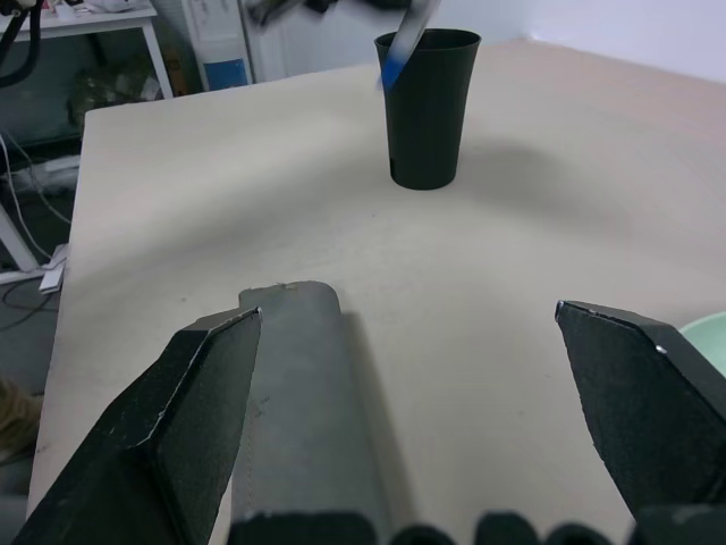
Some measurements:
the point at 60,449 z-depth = 21.5 centimeters.
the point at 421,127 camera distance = 33.9 centimeters.
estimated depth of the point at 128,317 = 28.6 centimeters.
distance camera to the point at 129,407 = 6.3 centimeters.
